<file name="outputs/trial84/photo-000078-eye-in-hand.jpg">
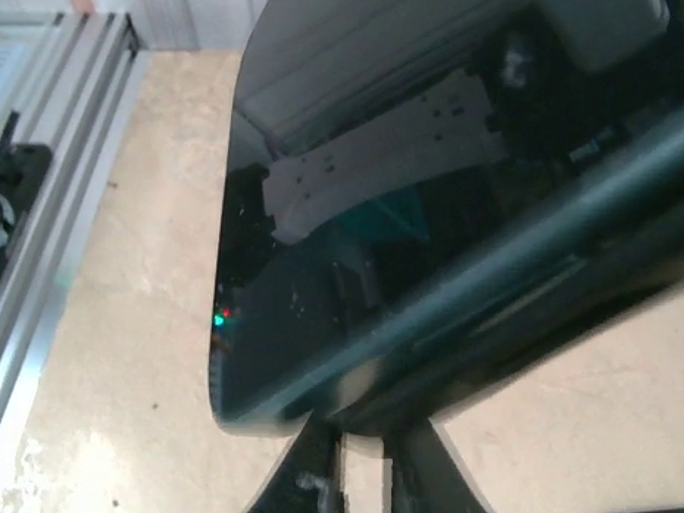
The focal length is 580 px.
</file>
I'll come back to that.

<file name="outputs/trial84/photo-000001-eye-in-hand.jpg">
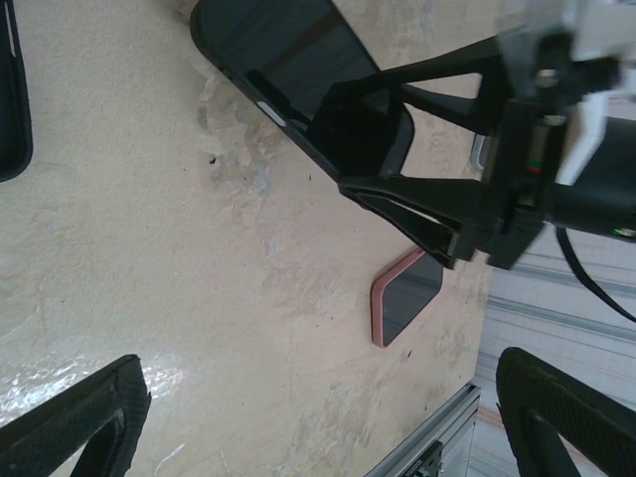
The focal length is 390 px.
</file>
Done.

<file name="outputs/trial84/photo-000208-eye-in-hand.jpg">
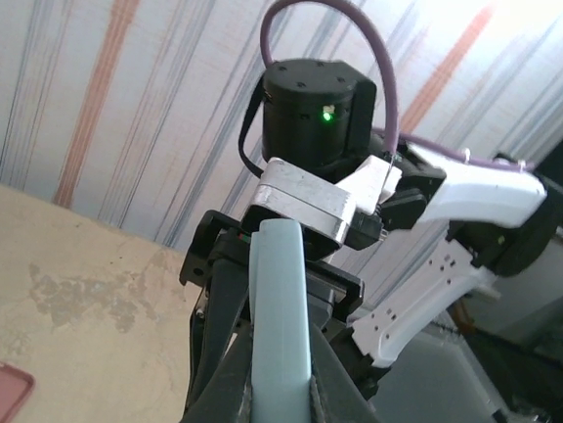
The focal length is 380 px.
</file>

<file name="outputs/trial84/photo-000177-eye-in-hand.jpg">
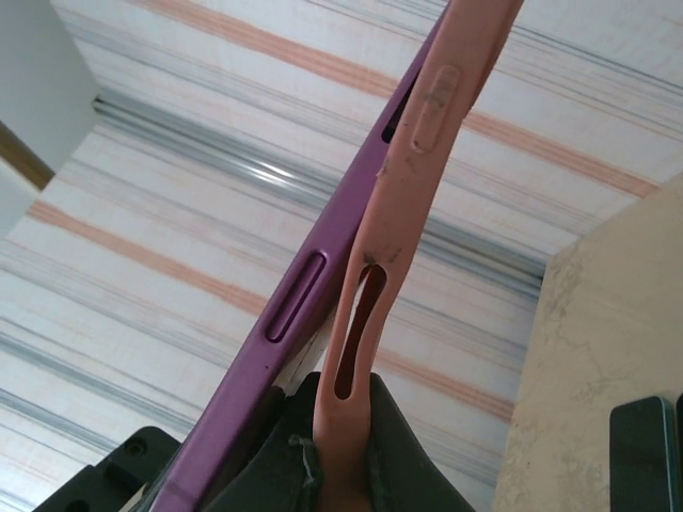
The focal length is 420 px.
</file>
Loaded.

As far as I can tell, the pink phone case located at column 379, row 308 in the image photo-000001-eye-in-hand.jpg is 36cm from the camera.
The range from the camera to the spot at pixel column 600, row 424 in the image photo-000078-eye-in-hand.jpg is 38cm.
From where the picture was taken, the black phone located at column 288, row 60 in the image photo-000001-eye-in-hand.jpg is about 19cm away.
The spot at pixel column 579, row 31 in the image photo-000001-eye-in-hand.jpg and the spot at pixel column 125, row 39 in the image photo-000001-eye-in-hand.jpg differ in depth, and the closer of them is the spot at pixel column 579, row 31 in the image photo-000001-eye-in-hand.jpg.
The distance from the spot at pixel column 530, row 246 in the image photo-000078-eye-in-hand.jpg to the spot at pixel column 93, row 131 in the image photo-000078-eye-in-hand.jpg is 55cm.
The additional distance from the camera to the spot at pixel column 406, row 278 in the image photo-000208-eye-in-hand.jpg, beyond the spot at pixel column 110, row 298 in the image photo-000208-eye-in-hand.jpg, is 34cm.
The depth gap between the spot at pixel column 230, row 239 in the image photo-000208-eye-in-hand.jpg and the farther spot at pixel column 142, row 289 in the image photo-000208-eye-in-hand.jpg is 41cm.
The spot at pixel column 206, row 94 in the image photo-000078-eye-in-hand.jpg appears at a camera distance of 58cm.
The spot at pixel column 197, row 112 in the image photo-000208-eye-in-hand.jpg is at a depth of 68cm.
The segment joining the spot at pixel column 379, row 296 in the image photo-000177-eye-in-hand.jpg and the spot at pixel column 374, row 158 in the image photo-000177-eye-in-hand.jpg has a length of 3cm.
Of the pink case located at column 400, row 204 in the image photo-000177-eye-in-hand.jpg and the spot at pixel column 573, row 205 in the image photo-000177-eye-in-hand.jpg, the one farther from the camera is the spot at pixel column 573, row 205 in the image photo-000177-eye-in-hand.jpg.
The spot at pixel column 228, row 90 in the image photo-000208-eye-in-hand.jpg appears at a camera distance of 67cm.
